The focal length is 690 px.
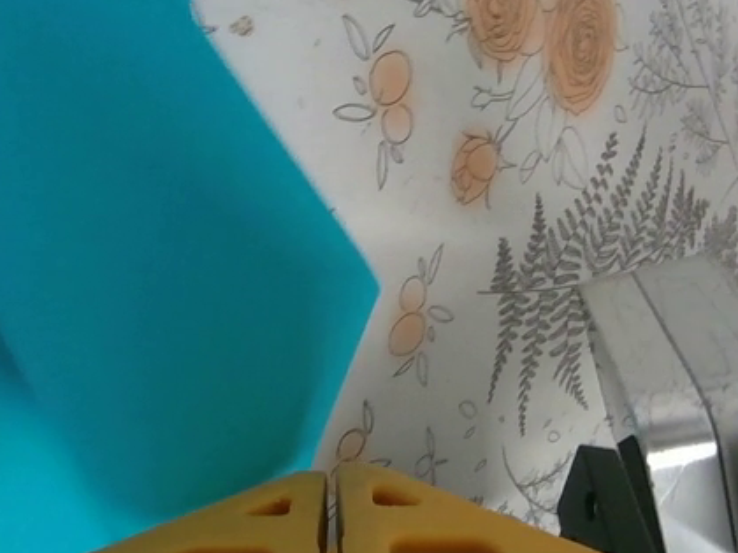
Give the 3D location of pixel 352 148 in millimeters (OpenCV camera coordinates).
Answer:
(-4, -26, 141)

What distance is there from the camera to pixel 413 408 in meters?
0.18

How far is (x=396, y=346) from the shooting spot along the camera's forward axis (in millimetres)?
168

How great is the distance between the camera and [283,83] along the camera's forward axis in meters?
0.12

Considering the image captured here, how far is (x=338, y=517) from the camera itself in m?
0.08

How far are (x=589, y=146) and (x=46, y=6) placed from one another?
17.0 cm

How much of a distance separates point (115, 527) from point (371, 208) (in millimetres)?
80

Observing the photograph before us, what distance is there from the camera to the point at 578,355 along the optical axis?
0.24 metres

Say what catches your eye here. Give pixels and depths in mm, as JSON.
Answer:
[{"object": "paper", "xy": [28, 227], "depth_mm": 89}]

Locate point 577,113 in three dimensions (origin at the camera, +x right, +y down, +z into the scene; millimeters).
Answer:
(60, -48, 204)

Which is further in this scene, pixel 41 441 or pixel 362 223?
pixel 362 223

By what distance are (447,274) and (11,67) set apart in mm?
117

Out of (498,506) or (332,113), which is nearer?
(332,113)

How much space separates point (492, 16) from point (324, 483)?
123 mm

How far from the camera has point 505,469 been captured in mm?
223

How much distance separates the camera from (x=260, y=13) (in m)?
0.12

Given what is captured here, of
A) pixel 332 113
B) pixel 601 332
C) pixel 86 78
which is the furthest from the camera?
pixel 332 113

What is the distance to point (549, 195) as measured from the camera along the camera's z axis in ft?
0.67
